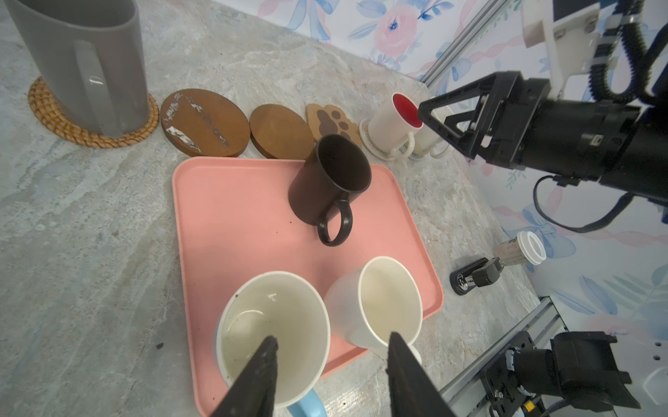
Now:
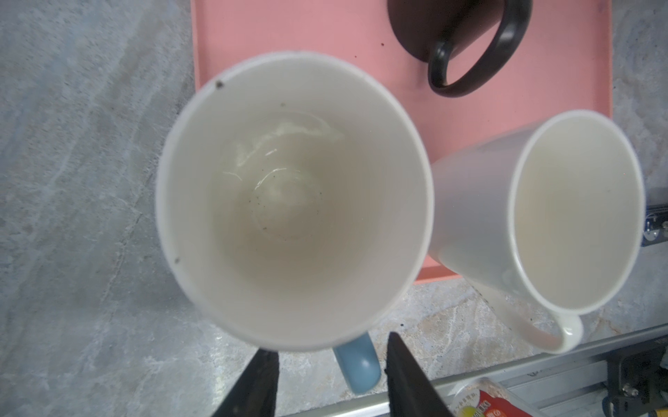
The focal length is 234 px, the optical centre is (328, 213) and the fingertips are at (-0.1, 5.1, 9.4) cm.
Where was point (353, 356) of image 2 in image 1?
[307, 403]
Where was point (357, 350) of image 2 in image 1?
[309, 399]
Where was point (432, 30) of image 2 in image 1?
[315, 214]
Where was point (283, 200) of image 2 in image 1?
[246, 332]
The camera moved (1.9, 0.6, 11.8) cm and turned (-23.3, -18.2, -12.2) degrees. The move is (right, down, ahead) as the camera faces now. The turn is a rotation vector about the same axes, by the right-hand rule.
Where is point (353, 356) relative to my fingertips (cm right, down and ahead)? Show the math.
In image 1: (307, 403)
Lens distortion: small, but non-square pixels can throw off triangulation
Estimated depth ≈ 8.9 cm
Right of the camera ≈ 0.9 cm
Down from the camera ≈ 5.1 cm
From the fingertips = (right, down, depth) - fingertips = (0.9, 5.1, 8.9) - (-0.1, 5.1, 9.4) = (1.0, 0.0, -0.5) cm
Is that point where the fingertips would close? yes
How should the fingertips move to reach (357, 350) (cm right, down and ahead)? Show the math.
In image 1: (309, 399)
Lens distortion: small, but non-square pixels can throw off triangulation
Estimated depth ≈ 8.9 cm
Right of the camera ≈ 1.1 cm
Down from the camera ≈ 4.9 cm
From the fingertips = (right, down, depth) - fingertips = (1.1, 4.9, 8.9) - (-0.1, 5.1, 9.4) = (1.2, -0.2, -0.5) cm
Is that point where the fingertips would close? yes
